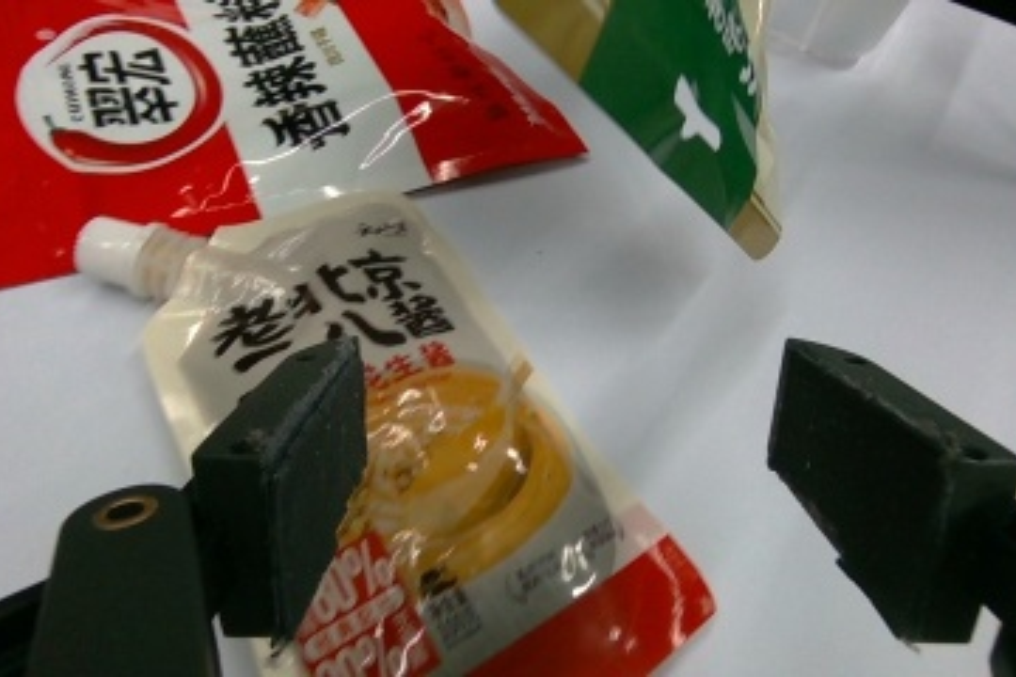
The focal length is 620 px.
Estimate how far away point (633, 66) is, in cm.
11.7
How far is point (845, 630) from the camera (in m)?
0.148
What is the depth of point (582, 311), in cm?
19.5
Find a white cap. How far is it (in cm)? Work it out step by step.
Location: (111, 238)
Opposite edges: (109, 281), (120, 220)
Apparent size = √((120 − 109)² + (281 − 220)²) = 62 px
Real size ≈ 1.7 cm
Distance from the camera = focal length × real size ÷ apparent size = 620 × 1.7 ÷ 62 = 17.0 cm
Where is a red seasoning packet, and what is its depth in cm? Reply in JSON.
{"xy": [184, 114], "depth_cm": 21.3}
